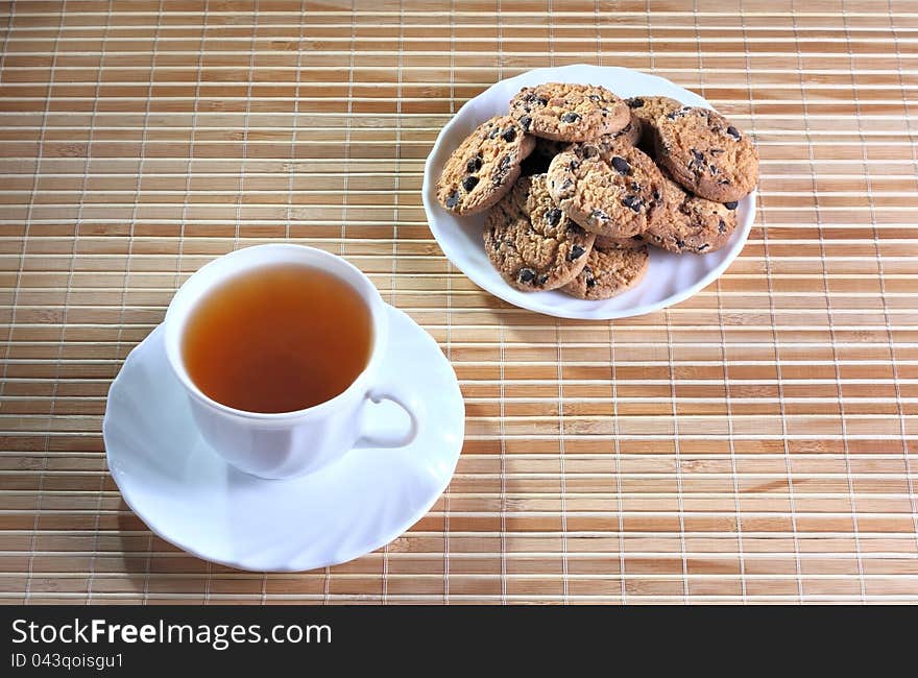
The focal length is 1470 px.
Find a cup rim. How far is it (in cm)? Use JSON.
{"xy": [248, 251], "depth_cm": 59.3}
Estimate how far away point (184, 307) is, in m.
0.577
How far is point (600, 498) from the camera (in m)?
0.646
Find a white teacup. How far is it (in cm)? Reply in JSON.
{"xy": [300, 426], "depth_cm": 55.8}
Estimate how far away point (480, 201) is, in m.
0.676
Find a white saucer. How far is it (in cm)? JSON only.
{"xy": [281, 505], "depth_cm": 59.5}
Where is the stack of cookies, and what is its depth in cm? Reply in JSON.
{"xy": [597, 186], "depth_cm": 65.4}
